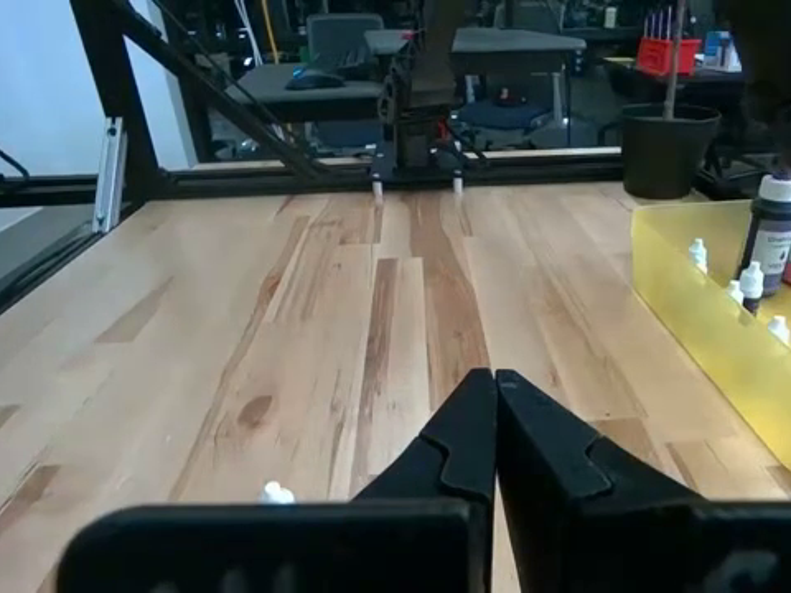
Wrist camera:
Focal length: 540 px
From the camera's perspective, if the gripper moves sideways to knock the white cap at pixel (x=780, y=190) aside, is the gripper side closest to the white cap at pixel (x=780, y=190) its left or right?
right

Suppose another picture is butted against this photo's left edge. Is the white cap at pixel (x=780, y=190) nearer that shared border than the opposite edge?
no

